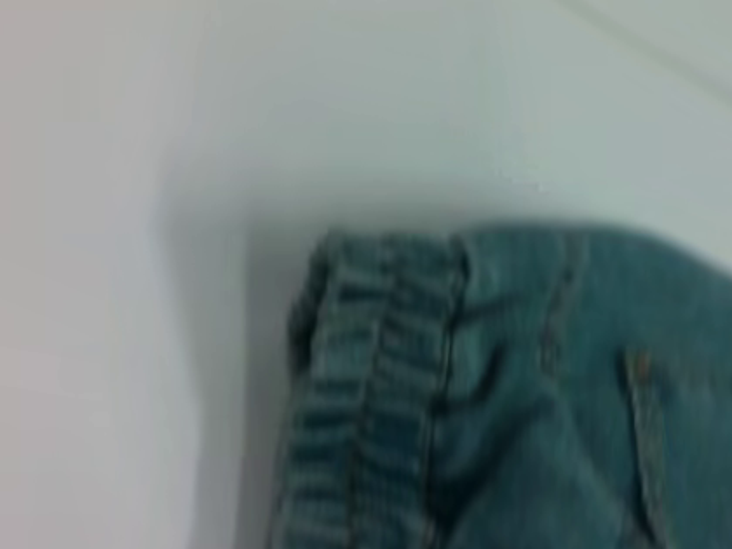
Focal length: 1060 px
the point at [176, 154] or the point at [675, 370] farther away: the point at [675, 370]
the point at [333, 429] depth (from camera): 9.5 in
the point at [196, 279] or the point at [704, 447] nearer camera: the point at [196, 279]
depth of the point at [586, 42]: 15.1 in
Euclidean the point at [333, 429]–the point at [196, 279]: 1.9 in
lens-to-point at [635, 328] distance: 12.6 in
